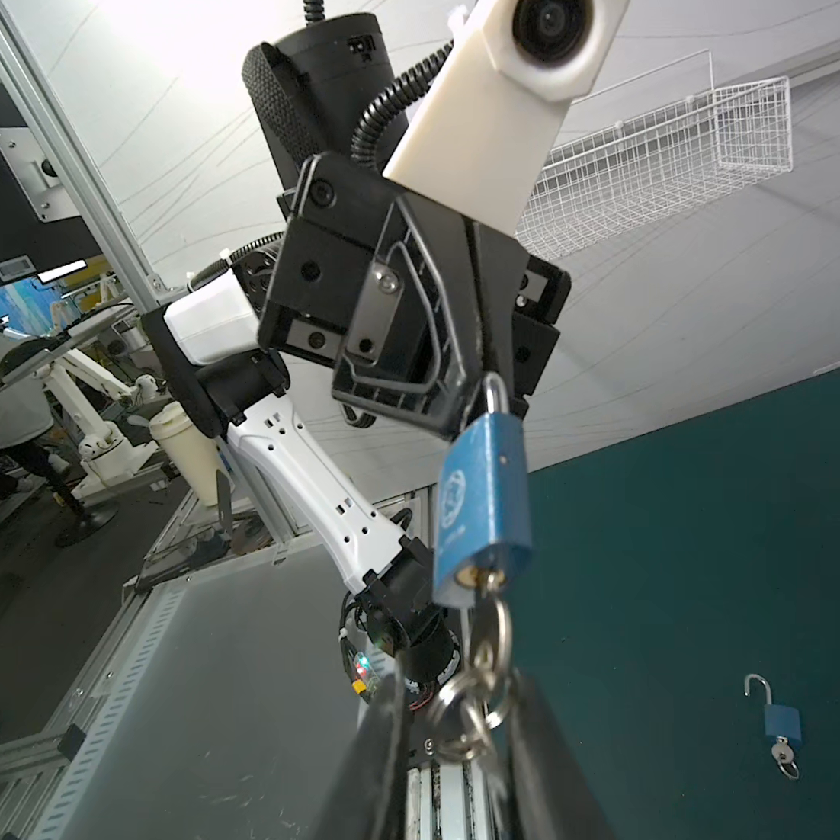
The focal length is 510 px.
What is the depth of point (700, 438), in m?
0.738
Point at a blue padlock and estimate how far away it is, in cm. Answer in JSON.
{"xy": [483, 510], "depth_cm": 8.2}
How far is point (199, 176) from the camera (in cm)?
65.0
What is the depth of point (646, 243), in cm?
71.1
